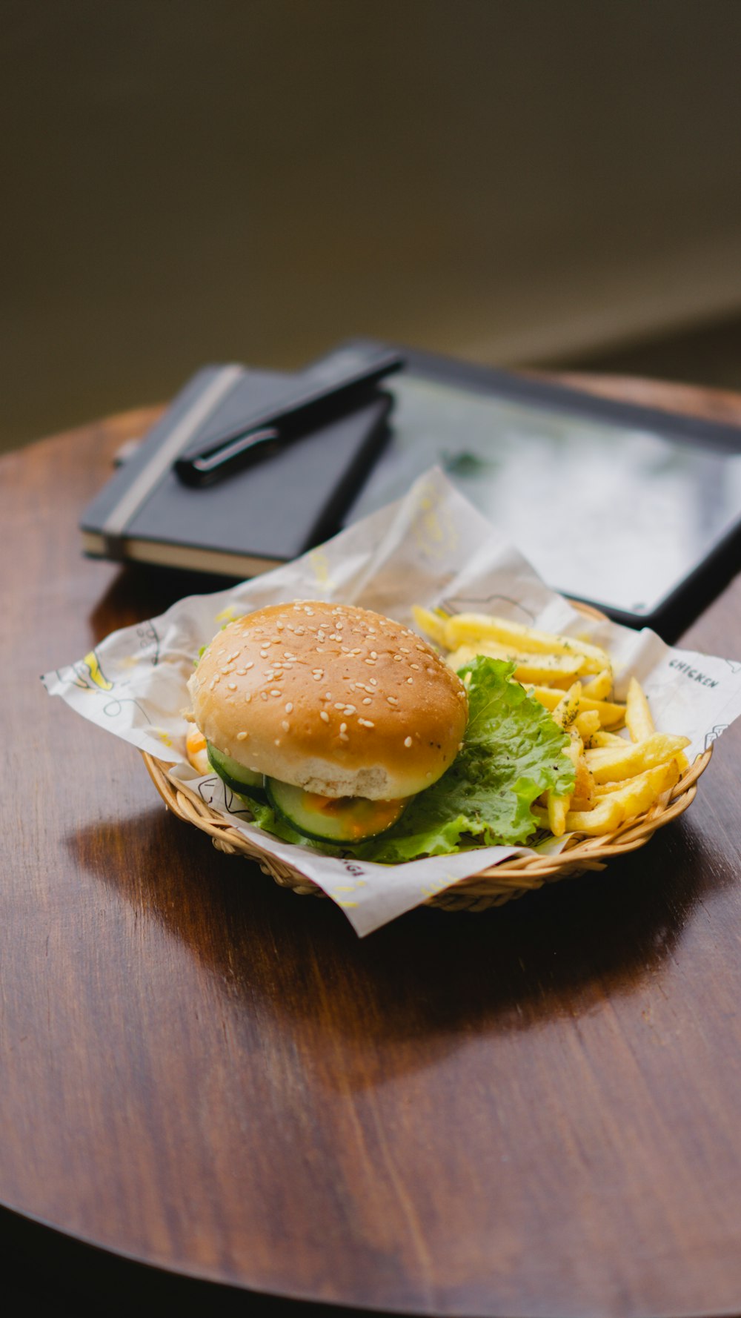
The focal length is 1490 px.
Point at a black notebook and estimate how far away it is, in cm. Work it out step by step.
Position in the image: (241, 498)
Edge pixels: (83, 533), (387, 430)
Span in the image = sqrt((387 - 83)^2 + (533 - 430)^2) = 321 px
Actual span: about 16.4 cm
Distance from the camera = focal length * actual span / span in the image = 1490 * 16.4 / 321 = 76.1 cm
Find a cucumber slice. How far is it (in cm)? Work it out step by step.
Position in the image: (331, 813)
Edge pixels: (268, 799), (394, 823)
Span in the image = sqrt((394 - 268)^2 + (823 - 799)^2) = 128 px
Actual span: about 4.7 cm
Distance from the camera = focal length * actual span / span in the image = 1490 * 4.7 / 128 = 54.7 cm
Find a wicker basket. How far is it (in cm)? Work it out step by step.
Position in the image: (467, 889)
Edge pixels: (167, 806), (681, 813)
Span in the image = sqrt((681 - 167)^2 + (813 - 806)^2) = 514 px
Actual span: about 18.5 cm
Distance from the camera = focal length * actual span / span in the image = 1490 * 18.5 / 514 = 53.6 cm
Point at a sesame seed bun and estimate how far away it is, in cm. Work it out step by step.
Position in the image: (331, 700)
Edge pixels: (197, 669), (463, 732)
Span in the image = sqrt((463 - 197)^2 + (732 - 669)^2) = 273 px
Actual span: about 10.2 cm
Distance from the camera = focal length * actual span / span in the image = 1490 * 10.2 / 273 = 55.7 cm
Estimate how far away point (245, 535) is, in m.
0.73
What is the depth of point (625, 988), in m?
0.53
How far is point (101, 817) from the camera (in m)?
0.61
